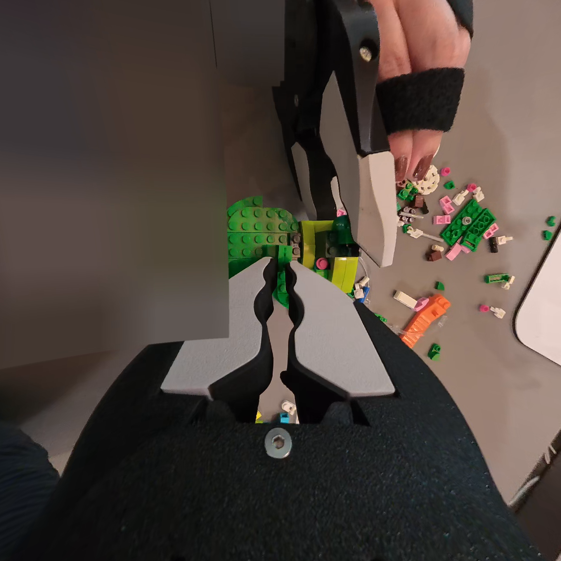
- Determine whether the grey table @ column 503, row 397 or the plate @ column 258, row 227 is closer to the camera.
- The plate.
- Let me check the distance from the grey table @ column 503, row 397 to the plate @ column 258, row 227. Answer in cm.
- 32.6 cm.
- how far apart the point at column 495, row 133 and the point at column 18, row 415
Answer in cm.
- 49.3 cm.
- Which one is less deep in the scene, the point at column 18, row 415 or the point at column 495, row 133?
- The point at column 18, row 415.
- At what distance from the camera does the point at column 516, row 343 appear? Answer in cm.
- 25.7 cm.
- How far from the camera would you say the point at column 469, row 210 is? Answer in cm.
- 22.8 cm.
